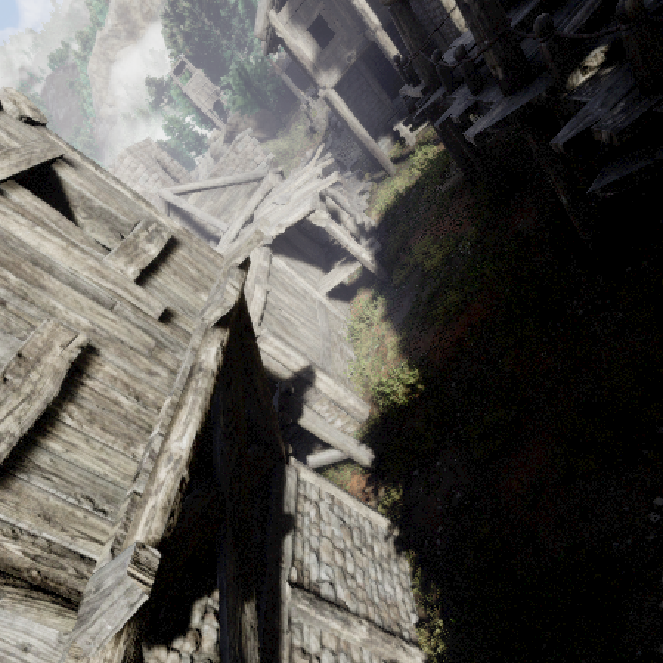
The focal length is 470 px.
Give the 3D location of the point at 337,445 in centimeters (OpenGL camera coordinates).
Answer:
(13, -262, -1048)

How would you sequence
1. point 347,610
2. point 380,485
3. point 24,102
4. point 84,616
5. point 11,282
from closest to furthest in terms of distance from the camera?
point 84,616 → point 11,282 → point 24,102 → point 347,610 → point 380,485

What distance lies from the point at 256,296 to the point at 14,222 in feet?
31.3

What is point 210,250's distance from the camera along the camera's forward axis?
5.84m

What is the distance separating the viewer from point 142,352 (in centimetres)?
364

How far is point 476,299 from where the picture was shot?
1054 centimetres

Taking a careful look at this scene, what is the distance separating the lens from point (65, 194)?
4.80m

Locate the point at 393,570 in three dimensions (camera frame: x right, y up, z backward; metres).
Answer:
(1.08, -4.20, -7.86)

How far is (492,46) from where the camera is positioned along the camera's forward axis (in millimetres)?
6636

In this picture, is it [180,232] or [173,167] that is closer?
[180,232]

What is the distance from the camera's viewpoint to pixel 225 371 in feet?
17.3

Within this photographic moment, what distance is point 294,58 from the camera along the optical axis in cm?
2230

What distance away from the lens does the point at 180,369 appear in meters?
3.77

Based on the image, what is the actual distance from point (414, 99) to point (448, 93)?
2.93 metres

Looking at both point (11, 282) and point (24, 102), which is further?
point (24, 102)

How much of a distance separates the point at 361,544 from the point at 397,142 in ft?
67.7

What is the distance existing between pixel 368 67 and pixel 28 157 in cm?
2397

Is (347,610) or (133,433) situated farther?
(347,610)

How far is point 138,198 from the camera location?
216 inches

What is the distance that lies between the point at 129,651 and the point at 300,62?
73.2 ft

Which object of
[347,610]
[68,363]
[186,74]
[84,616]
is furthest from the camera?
[186,74]

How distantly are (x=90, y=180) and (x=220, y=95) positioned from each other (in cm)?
6897

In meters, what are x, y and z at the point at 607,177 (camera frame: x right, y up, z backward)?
(2.63, 1.43, -4.75)
